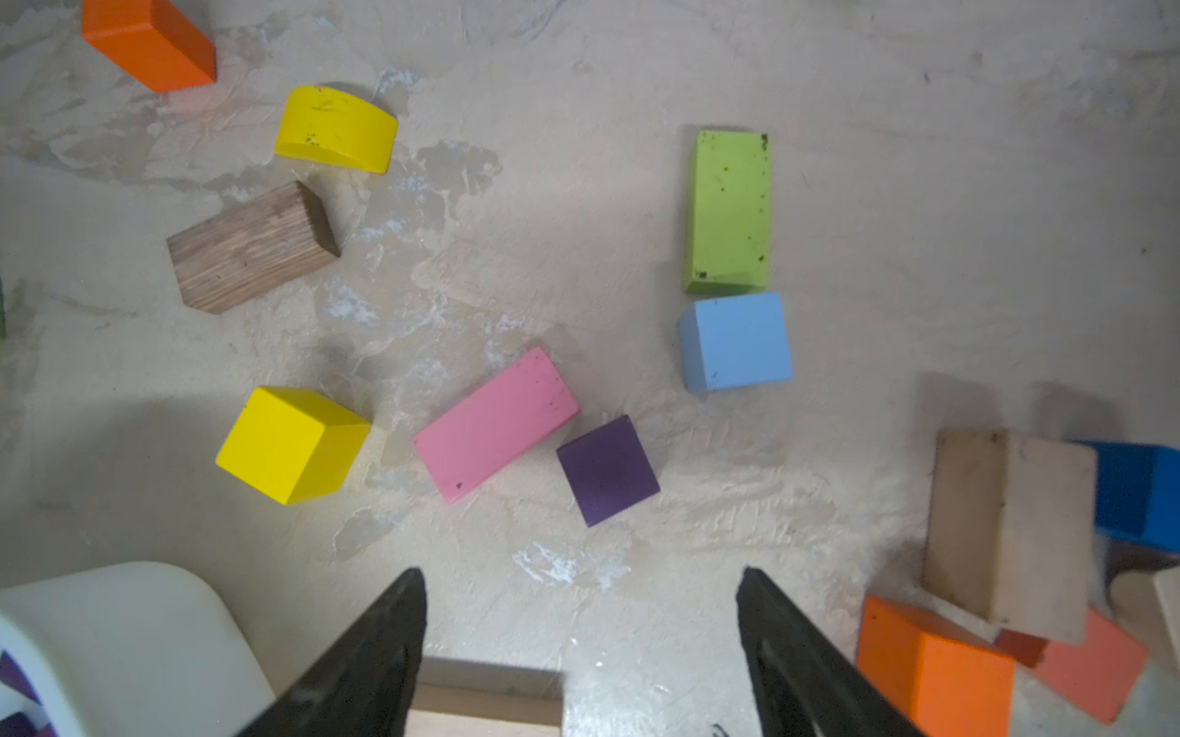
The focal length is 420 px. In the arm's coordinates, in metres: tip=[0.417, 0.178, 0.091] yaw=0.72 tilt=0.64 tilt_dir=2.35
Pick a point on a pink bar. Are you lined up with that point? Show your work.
Pink bar: pixel (494, 424)
Where the gripper would land if lowered straight down: (593, 534)
Offset right in the picture: about -0.038 m
Offset up in the picture: about 0.040 m
Picture right, in the arm's axes = (cos(yaw), sin(yaw)) = (cos(0.72), sin(0.72)) = (0.752, 0.659)
Picture up, in the arm's axes = (-sin(yaw), cos(yaw)) = (-0.659, 0.752)
Move = offset right * picture right + offset up * picture up = -0.038 * (0.752, 0.659) + 0.040 * (-0.659, 0.752) = (-0.055, 0.005) m
Goal = tip + move = (0.417, 0.178) + (-0.055, 0.005) = (0.362, 0.183) m
Distance to move = sqrt((-0.055)^2 + 0.005^2) = 0.055 m
Lined up (within 0.02 m)? 0.055 >= 0.02, so no
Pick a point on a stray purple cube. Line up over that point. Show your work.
Stray purple cube: pixel (607, 468)
Where the gripper would land if lowered straight down: (593, 534)
Offset right in the picture: about 0.005 m
Offset up in the picture: about 0.026 m
Picture right, in the arm's axes = (cos(yaw), sin(yaw)) = (cos(0.72), sin(0.72)) = (0.752, 0.659)
Picture up, in the arm's axes = (-sin(yaw), cos(yaw)) = (-0.659, 0.752)
Move = offset right * picture right + offset up * picture up = 0.005 * (0.752, 0.659) + 0.026 * (-0.659, 0.752) = (-0.013, 0.023) m
Goal = tip + move = (0.417, 0.178) + (-0.013, 0.023) = (0.404, 0.201) m
Distance to move = sqrt((-0.013)^2 + 0.023^2) = 0.026 m
Already lined up (within 0.02 m)? 0.026 >= 0.02, so no
